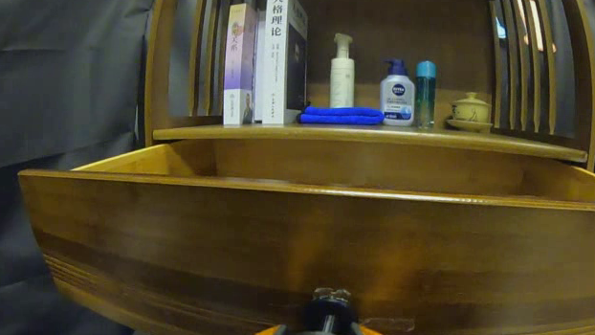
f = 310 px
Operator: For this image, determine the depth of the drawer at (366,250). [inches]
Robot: 5.2 in or so.
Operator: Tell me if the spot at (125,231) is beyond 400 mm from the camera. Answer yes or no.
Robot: No
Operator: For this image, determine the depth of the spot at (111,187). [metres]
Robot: Roughly 0.161 m.
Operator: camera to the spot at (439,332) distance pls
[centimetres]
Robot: Somewhere near 13.3 cm.
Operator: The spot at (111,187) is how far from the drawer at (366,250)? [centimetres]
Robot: It comes to 14.7 cm.
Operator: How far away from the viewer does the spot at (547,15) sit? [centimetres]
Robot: The camera is 29.8 cm from the spot at (547,15).
